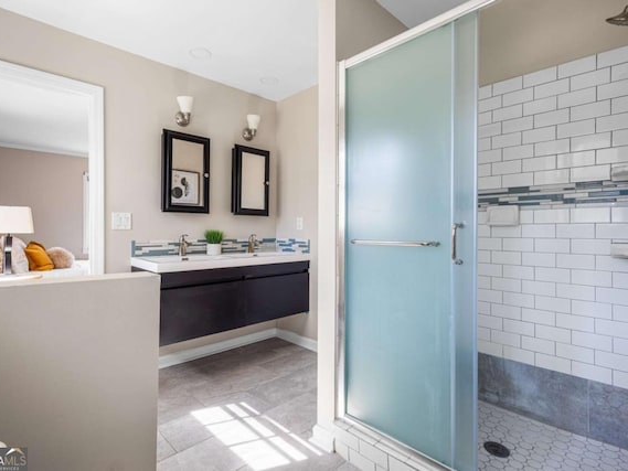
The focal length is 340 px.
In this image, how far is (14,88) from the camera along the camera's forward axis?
10.4 ft

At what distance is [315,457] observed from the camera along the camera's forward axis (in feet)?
5.35

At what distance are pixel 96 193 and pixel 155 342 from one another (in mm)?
1708

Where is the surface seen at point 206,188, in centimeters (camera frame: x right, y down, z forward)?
(-90, -40, 285)

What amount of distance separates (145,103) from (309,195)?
150 centimetres

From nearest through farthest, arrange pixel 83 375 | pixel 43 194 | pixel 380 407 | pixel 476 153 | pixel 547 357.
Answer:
pixel 83 375, pixel 476 153, pixel 380 407, pixel 547 357, pixel 43 194

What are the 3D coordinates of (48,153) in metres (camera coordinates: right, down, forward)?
(-4.48, -1.38, 5.66)

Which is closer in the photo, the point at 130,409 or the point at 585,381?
the point at 130,409

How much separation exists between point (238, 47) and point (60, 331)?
2.21 m

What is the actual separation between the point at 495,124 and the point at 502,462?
1847 mm

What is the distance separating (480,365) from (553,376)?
384 millimetres

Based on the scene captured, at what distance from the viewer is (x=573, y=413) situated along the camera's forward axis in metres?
1.81

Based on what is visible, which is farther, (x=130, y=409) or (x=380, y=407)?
(x=380, y=407)

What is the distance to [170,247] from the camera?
8.81 ft

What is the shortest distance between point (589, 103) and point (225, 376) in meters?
2.80

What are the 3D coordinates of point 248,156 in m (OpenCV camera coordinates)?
(-0.60, -0.73, 3.12)

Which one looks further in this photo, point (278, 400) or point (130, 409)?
point (278, 400)

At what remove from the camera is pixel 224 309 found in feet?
8.05

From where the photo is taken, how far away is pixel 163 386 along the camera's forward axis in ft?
7.64

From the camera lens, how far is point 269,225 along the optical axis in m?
3.37

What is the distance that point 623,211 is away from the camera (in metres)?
1.67

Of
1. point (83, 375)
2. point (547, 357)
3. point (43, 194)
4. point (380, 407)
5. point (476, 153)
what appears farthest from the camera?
point (43, 194)

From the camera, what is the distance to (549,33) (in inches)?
74.5
